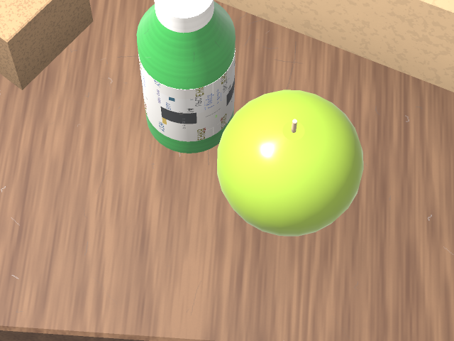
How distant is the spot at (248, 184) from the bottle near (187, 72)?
6.6 cm.
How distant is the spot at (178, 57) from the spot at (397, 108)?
16.2 cm.
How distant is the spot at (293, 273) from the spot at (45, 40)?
20.1 cm.
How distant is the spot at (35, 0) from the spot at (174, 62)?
11.3 cm.
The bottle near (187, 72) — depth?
57.8 cm.
